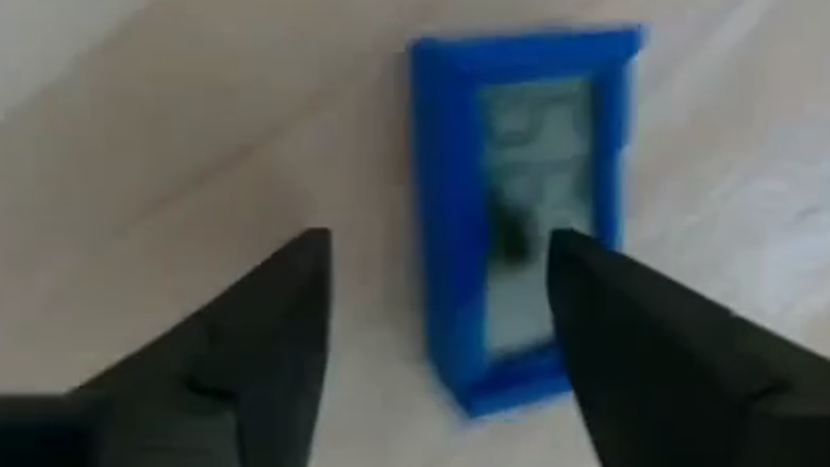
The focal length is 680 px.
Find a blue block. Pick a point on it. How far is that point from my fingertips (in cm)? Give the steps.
Where the fingertips would meet: pixel (439, 253), depth ~ 11.0 cm
Blue block: pixel (528, 169), depth ~ 10.9 cm
Forward = object depth - fingertip depth = 10.9 - 11.0 = -0.1 cm
Right of the fingertips ~ 1.4 cm
Down from the fingertips ~ -1.3 cm
Total distance = sqrt(forward**2 + right**2 + down**2) = sqrt((-0.1)**2 + 1.4**2 + (-1.3)**2) = 1.9 cm
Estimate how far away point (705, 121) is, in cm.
13.3
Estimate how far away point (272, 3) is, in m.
0.103
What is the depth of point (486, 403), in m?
0.111
